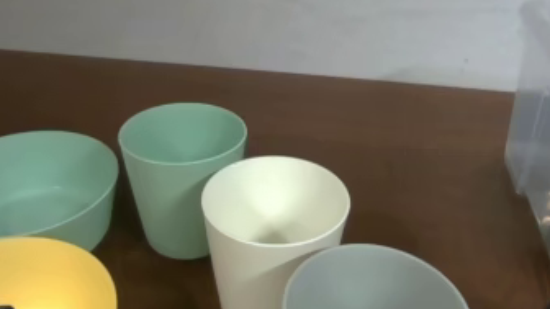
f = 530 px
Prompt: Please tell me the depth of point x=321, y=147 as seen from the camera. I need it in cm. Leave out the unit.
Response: 48.4

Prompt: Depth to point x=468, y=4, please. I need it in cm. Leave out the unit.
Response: 56.1

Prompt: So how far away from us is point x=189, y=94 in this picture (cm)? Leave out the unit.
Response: 57.1

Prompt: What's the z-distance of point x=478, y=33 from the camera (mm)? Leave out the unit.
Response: 574

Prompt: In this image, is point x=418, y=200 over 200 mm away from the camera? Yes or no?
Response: Yes.

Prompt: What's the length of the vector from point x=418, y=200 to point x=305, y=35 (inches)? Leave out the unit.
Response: 10.3

